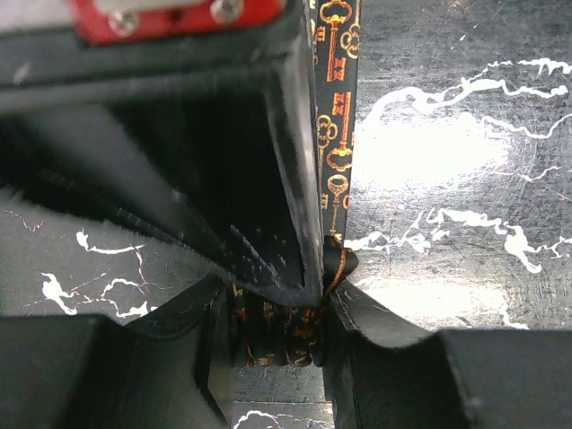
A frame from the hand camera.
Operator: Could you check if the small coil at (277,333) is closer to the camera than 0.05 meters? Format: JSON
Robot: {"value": false}
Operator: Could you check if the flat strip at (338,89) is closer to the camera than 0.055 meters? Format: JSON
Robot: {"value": false}
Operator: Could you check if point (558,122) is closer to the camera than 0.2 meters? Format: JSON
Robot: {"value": true}
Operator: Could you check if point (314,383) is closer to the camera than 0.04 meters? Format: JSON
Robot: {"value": false}
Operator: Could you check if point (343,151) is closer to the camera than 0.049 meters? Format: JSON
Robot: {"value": false}
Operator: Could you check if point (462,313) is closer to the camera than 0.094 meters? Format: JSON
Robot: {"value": false}
